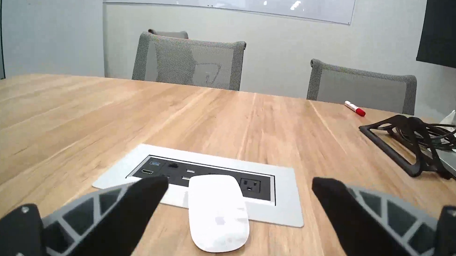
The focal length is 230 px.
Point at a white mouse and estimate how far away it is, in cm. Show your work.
Location: (219, 221)
Opposite edges: (189, 215), (246, 211)
Size in pixels = sqrt((246 - 189)**2 + (215 - 211)**2) = 57 px
Physical size ~ 5.6 cm
Depth = focal length * physical size / size in pixels = 230 * 5.6 / 57 = 22.6 cm
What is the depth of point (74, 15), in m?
1.982
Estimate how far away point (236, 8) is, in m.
2.317
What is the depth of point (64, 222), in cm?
6.2
